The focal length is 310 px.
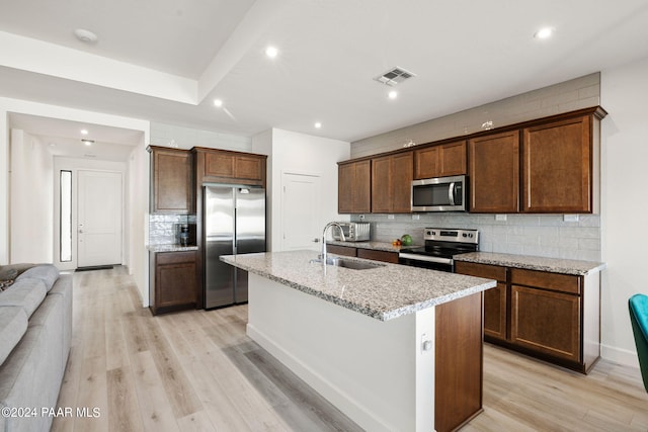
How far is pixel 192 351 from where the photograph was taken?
3.00 meters

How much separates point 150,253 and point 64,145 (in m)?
3.47

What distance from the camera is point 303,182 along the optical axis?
5160 millimetres

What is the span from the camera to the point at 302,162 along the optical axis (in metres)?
5.15

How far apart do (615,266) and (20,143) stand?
23.8ft

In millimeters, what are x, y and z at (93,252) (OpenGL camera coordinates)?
(-5599, -886, -7504)

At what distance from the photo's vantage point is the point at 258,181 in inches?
193

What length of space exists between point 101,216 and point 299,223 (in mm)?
5650

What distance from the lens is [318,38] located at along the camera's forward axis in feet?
7.73

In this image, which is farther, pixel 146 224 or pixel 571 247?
pixel 146 224

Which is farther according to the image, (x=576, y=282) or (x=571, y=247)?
(x=571, y=247)

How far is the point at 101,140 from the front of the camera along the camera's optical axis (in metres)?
5.12

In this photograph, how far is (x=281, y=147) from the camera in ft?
16.1

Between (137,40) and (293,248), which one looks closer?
(137,40)

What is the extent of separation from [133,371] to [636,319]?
3375 mm

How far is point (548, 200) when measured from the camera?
2.94m

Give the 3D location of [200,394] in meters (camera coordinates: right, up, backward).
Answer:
(-0.91, -1.32, -2.29)

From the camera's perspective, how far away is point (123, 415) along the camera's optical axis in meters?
2.04

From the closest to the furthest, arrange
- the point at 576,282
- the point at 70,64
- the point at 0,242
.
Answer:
the point at 576,282
the point at 70,64
the point at 0,242

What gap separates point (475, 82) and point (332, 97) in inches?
59.2

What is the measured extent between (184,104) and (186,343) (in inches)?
108

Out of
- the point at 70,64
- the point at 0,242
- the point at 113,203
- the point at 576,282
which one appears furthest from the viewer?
the point at 113,203

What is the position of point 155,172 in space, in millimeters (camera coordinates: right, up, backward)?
(-2319, 599, -4246)
